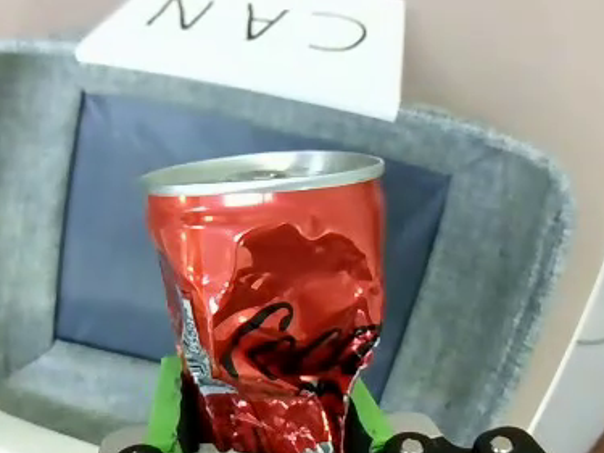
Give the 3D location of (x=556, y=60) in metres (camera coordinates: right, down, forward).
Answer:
(0.148, -0.096, 0.311)

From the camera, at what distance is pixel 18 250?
0.317m

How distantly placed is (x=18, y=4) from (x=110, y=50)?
14.3 centimetres

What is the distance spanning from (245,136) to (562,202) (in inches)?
6.72

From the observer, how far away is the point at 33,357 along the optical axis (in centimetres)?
34.6

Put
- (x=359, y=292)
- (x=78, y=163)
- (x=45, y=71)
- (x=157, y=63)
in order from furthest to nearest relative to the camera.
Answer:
(x=78, y=163), (x=45, y=71), (x=157, y=63), (x=359, y=292)

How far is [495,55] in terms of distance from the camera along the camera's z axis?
31.1 cm

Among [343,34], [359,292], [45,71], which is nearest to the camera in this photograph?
[359,292]

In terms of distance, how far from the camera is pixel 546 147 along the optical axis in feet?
1.063

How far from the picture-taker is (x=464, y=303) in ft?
1.047

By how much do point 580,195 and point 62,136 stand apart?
0.305 metres

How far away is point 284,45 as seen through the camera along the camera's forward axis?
0.232 m

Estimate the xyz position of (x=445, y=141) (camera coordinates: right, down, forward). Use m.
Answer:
(0.076, -0.045, 0.303)

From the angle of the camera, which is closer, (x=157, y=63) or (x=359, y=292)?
(x=359, y=292)

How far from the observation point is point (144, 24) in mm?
235

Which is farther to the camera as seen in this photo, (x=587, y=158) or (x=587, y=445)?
(x=587, y=445)

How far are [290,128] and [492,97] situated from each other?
116mm

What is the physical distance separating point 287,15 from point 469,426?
0.215 meters

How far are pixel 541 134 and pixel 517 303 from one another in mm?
117

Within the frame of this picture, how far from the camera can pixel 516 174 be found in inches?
11.07

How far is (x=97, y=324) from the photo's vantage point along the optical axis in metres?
0.352

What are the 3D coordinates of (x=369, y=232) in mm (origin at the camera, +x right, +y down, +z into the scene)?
(14, 1, 119)

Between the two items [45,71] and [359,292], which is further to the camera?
[45,71]
